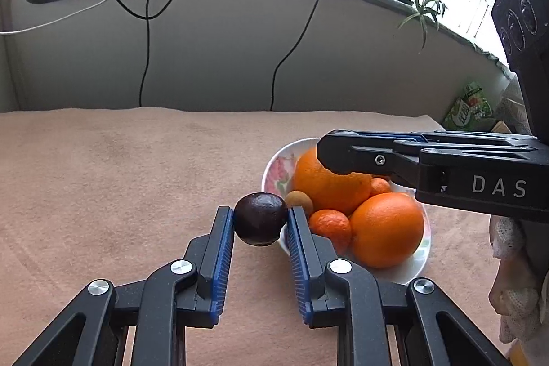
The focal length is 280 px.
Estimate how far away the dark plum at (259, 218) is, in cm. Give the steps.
Actual size ≈ 2.4 cm
Endpoints: (257, 246), (262, 192)
Apparent size = √((262 - 257)² + (246 - 192)²) = 54 px
Depth = focal length × actual size / apparent size = 280 × 2.4 / 54 = 12.4 cm
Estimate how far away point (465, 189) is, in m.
0.071
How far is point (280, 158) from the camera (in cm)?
26.6
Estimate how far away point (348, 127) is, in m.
0.395
